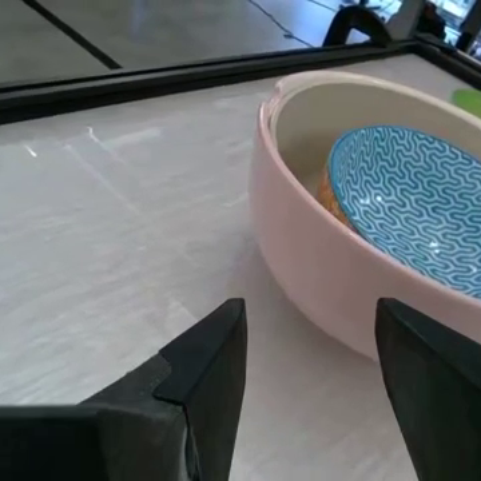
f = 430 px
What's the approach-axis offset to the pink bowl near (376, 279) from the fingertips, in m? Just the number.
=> 0.042
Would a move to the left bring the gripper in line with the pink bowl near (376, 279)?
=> No
